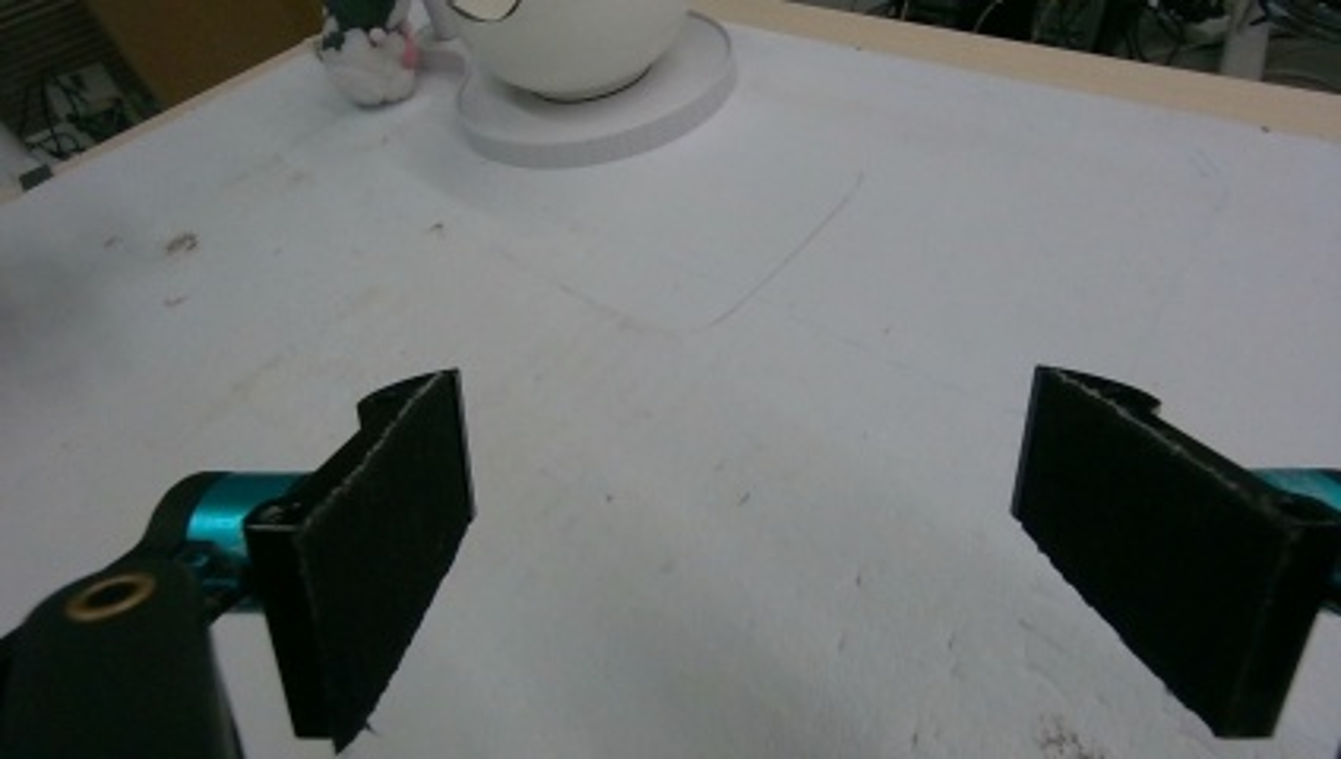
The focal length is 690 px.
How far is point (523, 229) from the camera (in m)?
0.33
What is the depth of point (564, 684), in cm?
19.1
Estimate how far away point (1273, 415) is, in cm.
21.0
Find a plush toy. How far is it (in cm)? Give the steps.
Location: (365, 49)
Endpoints: (321, 52), (415, 52)
Size in the image = 415 - 321 = 94 px
Actual size: about 5.6 cm
Depth = focal length * actual size / size in the image = 690 * 5.6 / 94 = 41.1 cm
